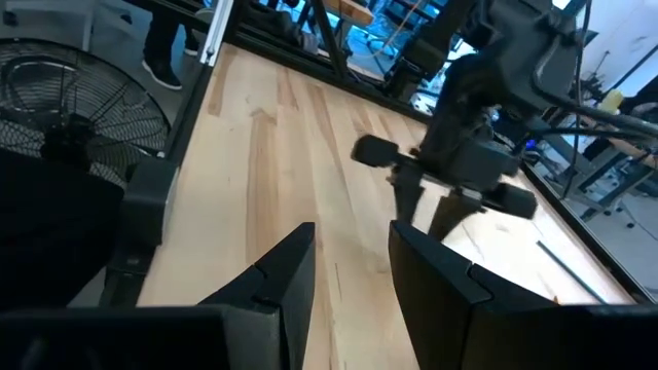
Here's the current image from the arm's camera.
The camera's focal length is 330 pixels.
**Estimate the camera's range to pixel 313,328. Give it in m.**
0.252

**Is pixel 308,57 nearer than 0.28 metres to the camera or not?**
No

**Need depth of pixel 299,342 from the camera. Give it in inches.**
3.1

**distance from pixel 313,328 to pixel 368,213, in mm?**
170

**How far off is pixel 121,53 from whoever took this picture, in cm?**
183.7

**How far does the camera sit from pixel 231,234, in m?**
0.282

